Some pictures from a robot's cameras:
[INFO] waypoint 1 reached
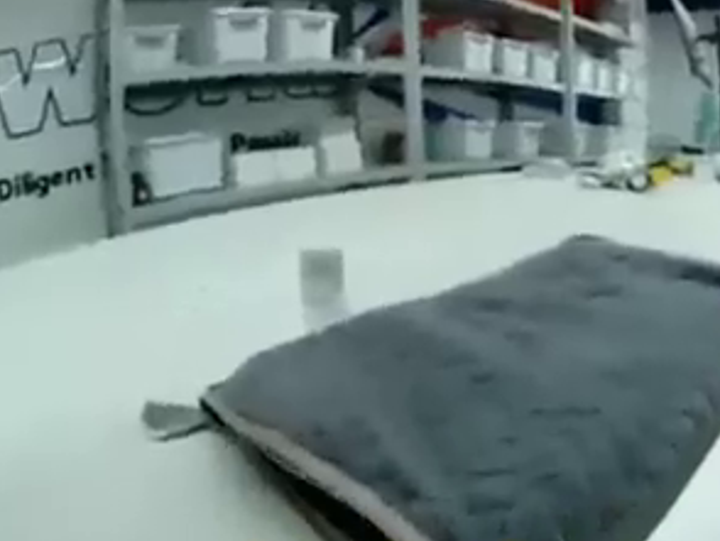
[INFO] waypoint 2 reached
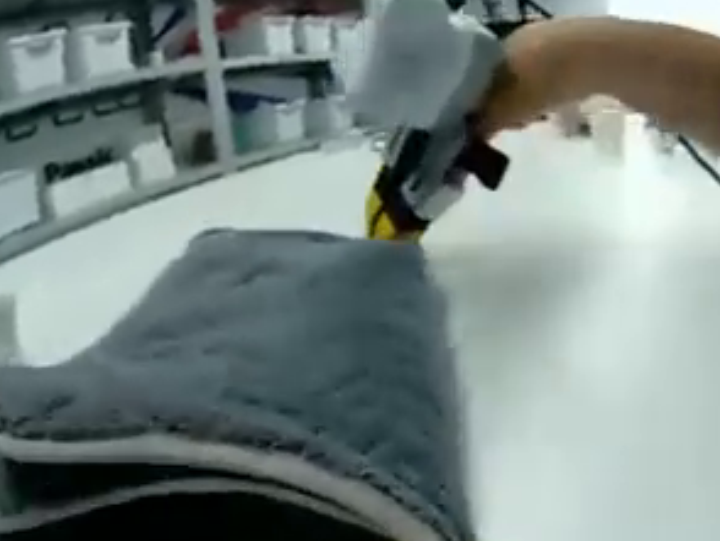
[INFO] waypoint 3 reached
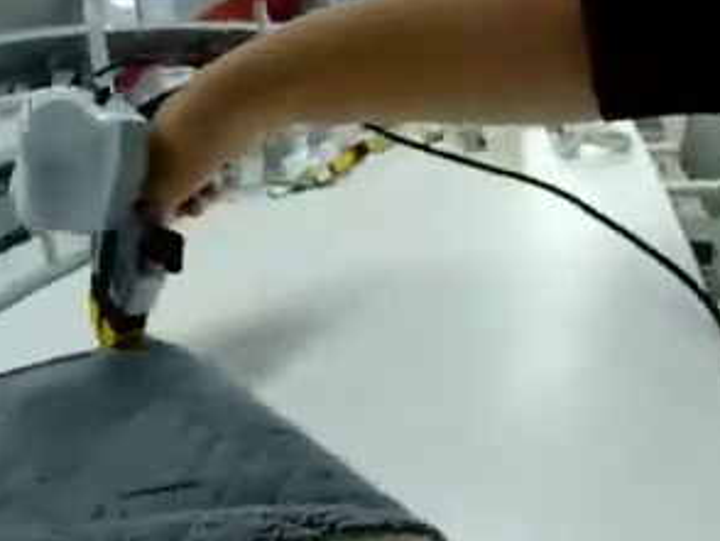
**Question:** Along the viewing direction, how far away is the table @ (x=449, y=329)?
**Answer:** 0.9 feet

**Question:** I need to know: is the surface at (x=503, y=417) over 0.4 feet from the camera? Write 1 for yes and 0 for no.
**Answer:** 1

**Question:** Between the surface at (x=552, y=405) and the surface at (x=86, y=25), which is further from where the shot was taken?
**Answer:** The surface at (x=86, y=25)

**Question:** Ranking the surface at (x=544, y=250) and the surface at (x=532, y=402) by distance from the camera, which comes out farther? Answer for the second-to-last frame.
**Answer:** The surface at (x=544, y=250)

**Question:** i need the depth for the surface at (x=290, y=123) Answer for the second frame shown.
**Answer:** 10.4 feet

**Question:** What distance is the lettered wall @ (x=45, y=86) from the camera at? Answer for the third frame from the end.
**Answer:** 6.9 feet

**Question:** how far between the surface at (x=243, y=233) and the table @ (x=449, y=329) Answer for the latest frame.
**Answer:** 1.8 feet

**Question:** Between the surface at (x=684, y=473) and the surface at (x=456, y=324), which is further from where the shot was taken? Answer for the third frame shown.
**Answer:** The surface at (x=456, y=324)

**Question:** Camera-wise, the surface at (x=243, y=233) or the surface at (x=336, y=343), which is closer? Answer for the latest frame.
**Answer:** The surface at (x=336, y=343)

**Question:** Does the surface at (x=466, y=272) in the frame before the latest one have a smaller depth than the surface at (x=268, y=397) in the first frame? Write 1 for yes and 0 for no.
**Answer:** 0

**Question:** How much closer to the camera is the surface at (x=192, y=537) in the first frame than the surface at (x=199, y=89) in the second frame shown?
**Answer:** 9.7 feet

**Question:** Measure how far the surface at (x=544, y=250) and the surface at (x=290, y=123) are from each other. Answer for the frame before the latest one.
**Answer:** 9.9 feet

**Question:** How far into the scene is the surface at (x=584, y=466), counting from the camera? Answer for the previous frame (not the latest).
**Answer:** 0.5 feet

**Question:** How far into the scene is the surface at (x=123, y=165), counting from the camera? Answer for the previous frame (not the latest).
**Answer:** 8.0 feet

